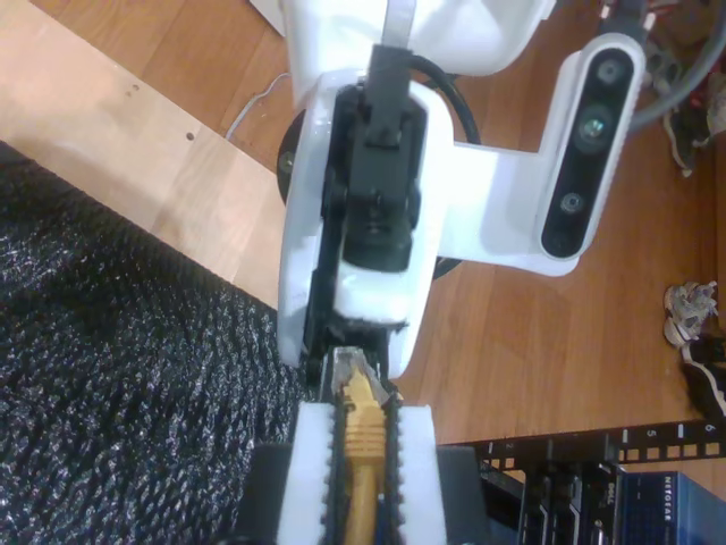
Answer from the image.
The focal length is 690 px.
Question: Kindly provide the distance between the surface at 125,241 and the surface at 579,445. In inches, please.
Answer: It's about 14.6 inches.

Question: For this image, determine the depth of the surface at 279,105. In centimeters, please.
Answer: Depth: 175.3 centimeters.

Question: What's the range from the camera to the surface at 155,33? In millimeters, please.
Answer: Depth: 1560 millimeters.

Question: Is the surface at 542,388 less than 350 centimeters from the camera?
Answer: Yep

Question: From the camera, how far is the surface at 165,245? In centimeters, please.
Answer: Looks like 50.6 centimeters.

